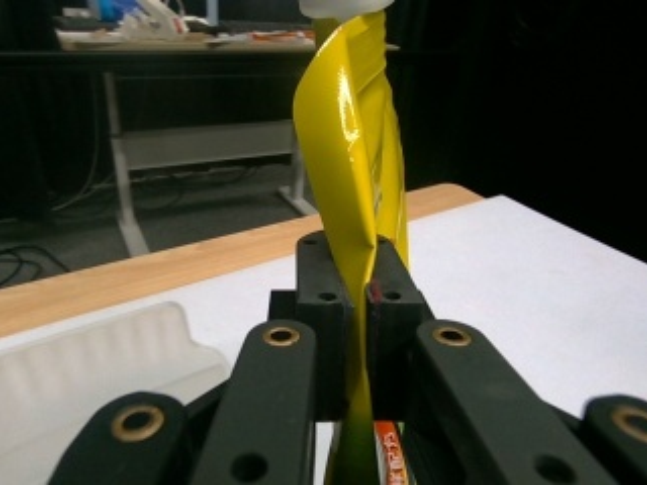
d_depth(the spot at x=180, y=227, the spot at x=425, y=356):
1.61 meters.
foreground pick, the spot at x=96, y=168 vs the spot at x=514, y=334:
The spot at x=514, y=334.
straight-line distance the spot at x=63, y=344 to the spot at x=180, y=227:
1.50 meters.
est. distance the spot at x=514, y=334 to the spot at x=577, y=403:
0.08 meters.
